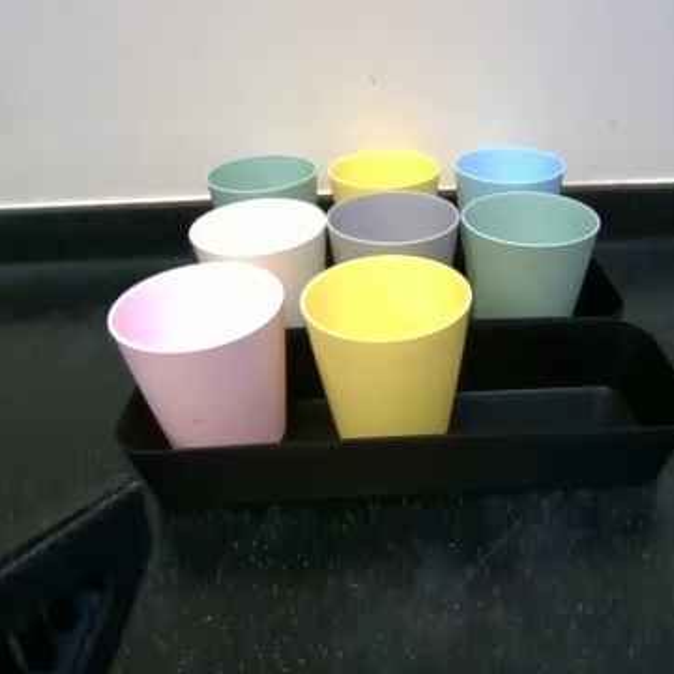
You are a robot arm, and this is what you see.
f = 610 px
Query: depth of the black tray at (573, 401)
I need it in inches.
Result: 13.6 in
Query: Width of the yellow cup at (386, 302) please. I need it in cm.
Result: 6.3 cm
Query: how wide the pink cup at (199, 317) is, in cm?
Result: 6.6 cm
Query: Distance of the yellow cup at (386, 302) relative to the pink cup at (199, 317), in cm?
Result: 9.0 cm
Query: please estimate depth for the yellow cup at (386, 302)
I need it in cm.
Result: 30.0 cm
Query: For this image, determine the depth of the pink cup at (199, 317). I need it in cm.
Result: 29.0 cm
